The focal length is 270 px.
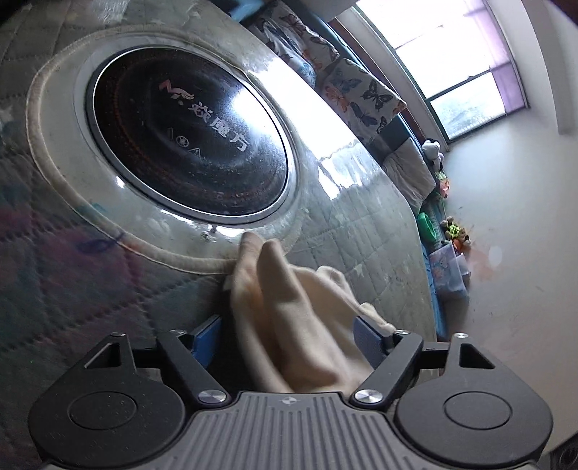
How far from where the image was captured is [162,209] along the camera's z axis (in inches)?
6.38

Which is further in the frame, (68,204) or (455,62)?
(455,62)

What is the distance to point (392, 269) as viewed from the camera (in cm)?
41.7

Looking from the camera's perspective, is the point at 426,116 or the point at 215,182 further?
the point at 426,116

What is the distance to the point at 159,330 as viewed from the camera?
133 millimetres

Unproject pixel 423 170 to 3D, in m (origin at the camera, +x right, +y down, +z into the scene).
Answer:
(1.180, -0.763, 2.034)

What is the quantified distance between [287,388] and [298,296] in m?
0.05

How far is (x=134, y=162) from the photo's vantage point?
0.507 feet

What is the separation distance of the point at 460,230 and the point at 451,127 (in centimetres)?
157.0

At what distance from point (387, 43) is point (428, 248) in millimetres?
2116

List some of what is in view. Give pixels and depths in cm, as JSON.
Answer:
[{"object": "cream garment", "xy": [289, 311], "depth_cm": 15.2}, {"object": "black hotplate", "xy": [188, 134], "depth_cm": 19.9}, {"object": "quilted table", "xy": [365, 231], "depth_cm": 38.2}]

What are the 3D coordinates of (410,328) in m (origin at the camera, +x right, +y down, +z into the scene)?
(0.205, 0.109, 0.403)

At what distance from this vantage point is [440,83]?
2.30 meters

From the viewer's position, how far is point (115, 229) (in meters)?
0.13

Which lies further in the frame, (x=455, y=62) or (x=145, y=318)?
(x=455, y=62)

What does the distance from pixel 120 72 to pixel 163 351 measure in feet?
0.75

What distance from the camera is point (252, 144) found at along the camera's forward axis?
0.842 feet

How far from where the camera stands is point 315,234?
27.7cm
